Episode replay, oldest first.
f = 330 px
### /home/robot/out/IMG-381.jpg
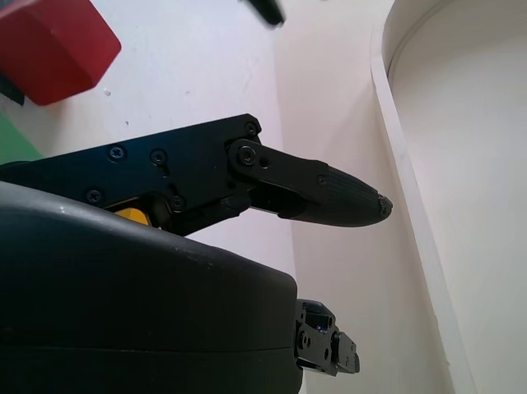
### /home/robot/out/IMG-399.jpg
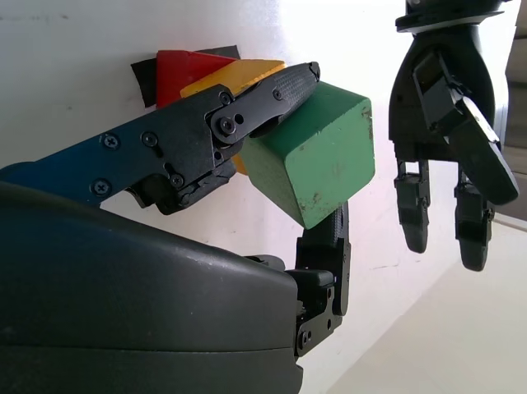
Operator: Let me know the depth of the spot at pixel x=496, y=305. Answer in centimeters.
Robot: 72.2 cm
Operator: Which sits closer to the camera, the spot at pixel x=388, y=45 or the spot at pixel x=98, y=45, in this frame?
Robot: The spot at pixel x=98, y=45
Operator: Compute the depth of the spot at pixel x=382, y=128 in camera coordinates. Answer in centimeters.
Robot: 44.5 cm
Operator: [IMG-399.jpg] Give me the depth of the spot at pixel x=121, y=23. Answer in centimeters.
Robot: 20.6 cm
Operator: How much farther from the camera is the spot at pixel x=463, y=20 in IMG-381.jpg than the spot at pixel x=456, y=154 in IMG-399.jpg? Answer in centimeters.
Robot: 35.0 cm
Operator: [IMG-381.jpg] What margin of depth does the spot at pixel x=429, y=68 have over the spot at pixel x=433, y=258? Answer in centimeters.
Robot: 22.2 cm
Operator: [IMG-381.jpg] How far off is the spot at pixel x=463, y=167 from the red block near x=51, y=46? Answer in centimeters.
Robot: 56.3 cm
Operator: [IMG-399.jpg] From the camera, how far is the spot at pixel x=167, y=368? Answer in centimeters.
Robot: 6.2 cm
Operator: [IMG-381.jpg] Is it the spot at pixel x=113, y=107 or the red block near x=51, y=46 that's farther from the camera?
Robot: The spot at pixel x=113, y=107
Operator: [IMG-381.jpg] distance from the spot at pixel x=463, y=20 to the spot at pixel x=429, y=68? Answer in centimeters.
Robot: 9.7 cm
